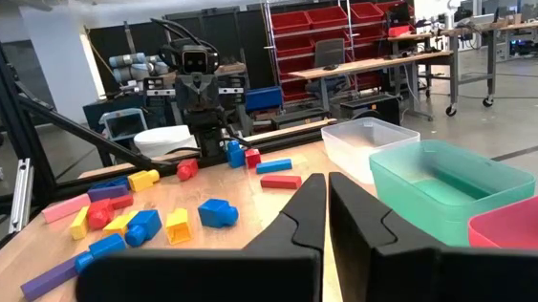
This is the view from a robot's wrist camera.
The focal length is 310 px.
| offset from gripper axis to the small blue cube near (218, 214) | left by 0.127 m, then down by 0.222 m |
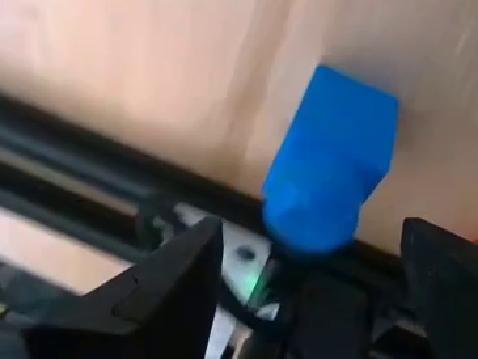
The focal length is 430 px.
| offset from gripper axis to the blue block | right by 0.005 m, then up by 0.019 m |
